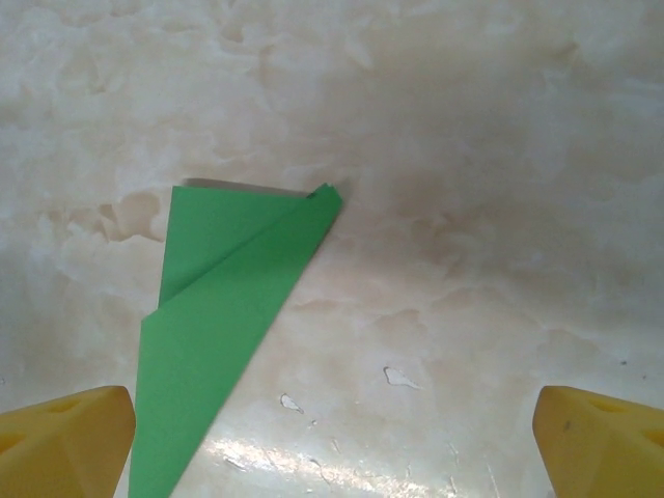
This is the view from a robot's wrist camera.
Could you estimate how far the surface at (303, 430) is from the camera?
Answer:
~188 millimeters.
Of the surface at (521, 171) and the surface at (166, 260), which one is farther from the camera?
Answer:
The surface at (166, 260).
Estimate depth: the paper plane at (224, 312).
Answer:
~193 millimeters.
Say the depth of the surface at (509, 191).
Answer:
~171 millimeters.
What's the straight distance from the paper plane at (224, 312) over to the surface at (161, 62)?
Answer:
~140 millimeters.
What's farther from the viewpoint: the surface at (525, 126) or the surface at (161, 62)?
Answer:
The surface at (161, 62).
